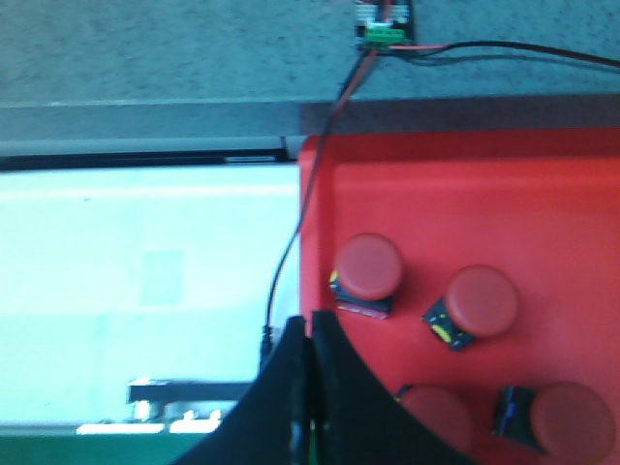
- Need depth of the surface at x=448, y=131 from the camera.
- 30.7 centimetres
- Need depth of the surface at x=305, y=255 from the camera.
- 31.1 centimetres
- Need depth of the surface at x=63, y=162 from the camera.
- 38.1 centimetres
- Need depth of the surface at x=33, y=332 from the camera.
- 33.5 centimetres
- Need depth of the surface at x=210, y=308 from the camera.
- 33.4 centimetres
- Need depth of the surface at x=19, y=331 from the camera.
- 33.6 centimetres
